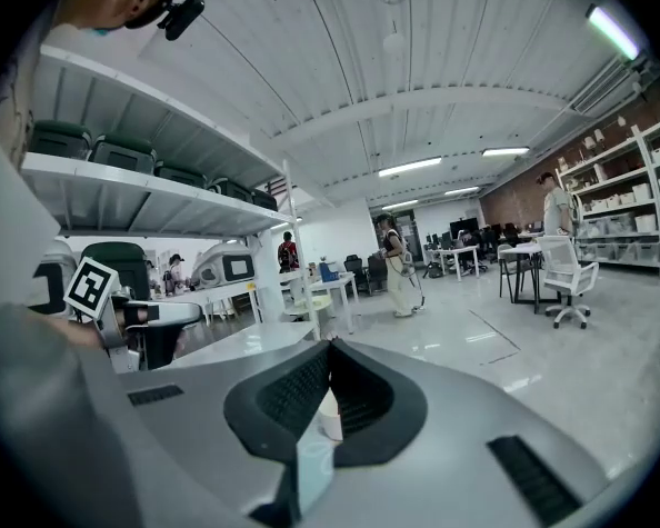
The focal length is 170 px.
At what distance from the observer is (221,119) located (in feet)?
4.16

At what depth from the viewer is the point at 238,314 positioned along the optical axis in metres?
3.35

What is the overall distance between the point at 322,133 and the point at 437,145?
2.29 m

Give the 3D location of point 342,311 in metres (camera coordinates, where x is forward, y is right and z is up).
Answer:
(3.186, 0.245, -0.930)

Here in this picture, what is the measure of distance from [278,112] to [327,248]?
362.8cm

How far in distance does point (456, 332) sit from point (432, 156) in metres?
3.52

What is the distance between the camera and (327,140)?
7.417ft

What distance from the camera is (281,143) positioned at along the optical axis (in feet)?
6.54

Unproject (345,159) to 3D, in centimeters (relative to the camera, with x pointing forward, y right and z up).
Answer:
(287.7, 27.9, 200.1)

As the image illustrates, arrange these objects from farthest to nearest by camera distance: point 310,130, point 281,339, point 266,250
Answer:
point 310,130 → point 266,250 → point 281,339

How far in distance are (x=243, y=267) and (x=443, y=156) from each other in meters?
4.36

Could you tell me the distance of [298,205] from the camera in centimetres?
440.8

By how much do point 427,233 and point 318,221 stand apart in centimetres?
320.1

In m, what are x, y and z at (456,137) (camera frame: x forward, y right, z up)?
(2.201, 2.365, 2.373)

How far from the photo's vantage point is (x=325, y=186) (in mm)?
3912

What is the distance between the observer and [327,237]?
487.0cm

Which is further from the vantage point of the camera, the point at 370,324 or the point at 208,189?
the point at 370,324

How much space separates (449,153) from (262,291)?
441.5 centimetres

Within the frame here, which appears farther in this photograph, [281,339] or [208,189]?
[281,339]

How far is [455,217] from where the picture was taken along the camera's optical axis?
159.04 inches

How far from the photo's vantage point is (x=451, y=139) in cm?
228.7

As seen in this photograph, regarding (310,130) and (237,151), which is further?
(310,130)

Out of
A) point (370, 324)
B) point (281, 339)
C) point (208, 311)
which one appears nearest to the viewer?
point (281, 339)
